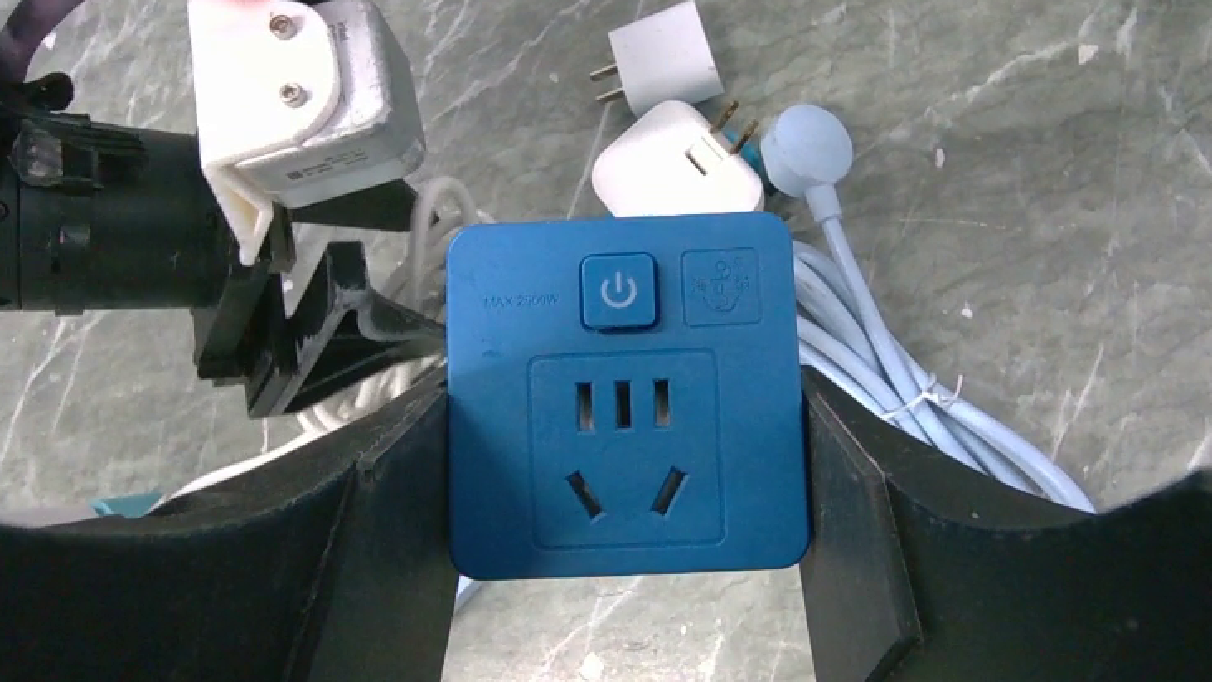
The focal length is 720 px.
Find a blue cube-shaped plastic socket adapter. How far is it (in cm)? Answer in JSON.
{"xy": [627, 443], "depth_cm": 11.5}
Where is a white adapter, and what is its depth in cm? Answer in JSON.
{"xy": [672, 170], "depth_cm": 30.2}
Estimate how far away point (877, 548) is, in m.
0.086
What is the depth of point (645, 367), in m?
0.116
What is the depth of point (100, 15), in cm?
44.8
